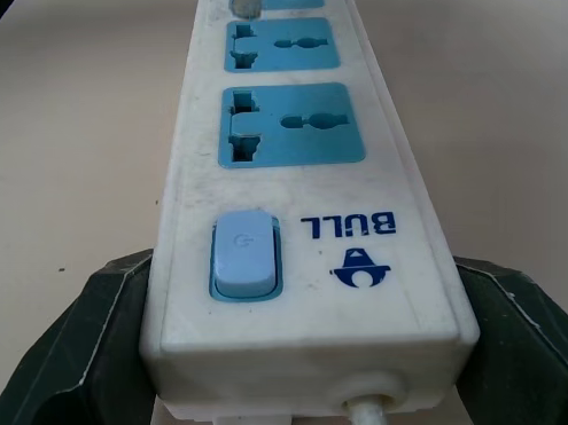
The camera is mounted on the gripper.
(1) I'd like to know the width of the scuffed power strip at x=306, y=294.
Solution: My estimate is 5.5 cm.
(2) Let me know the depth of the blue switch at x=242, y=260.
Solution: It's about 7.7 cm away.
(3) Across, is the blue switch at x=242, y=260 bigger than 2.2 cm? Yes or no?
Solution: No.
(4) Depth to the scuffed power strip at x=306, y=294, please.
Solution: Close to 7.5 cm.
